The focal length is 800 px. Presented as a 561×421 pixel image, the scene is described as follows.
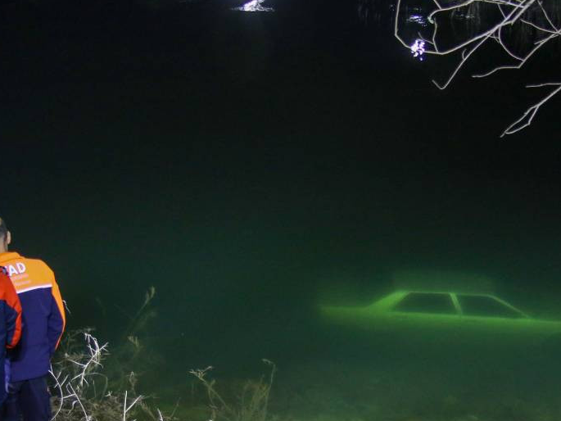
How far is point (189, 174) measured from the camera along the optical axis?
1548cm

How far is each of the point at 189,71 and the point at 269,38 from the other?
3970 mm

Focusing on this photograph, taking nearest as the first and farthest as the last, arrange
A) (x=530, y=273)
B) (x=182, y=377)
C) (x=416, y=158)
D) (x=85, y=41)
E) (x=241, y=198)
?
(x=182, y=377) → (x=530, y=273) → (x=241, y=198) → (x=416, y=158) → (x=85, y=41)

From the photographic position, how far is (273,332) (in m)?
9.92

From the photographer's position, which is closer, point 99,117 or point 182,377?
point 182,377

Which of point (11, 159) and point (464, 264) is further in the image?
point (11, 159)

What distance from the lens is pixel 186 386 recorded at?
8397mm

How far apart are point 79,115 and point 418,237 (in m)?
8.82

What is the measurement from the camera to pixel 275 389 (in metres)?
8.51

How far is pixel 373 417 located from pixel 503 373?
1967 mm

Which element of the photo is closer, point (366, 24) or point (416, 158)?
point (416, 158)

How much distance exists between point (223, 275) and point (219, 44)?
45.3 feet

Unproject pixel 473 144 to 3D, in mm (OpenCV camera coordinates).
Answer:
(4411, -1502, 18226)

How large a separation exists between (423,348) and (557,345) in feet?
5.72

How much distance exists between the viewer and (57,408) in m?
7.26

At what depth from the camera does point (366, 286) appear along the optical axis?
11.4m

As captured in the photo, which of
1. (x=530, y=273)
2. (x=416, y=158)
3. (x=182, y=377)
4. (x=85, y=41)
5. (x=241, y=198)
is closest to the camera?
(x=182, y=377)

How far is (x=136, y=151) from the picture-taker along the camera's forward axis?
1649 cm

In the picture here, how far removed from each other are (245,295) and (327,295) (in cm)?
113

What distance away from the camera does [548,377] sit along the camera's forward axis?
907 cm

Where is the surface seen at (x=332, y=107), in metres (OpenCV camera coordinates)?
(1.30, -2.57, 20.15)

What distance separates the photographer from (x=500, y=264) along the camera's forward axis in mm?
12440

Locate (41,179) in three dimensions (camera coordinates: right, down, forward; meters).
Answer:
(-4.28, -0.55, 14.52)
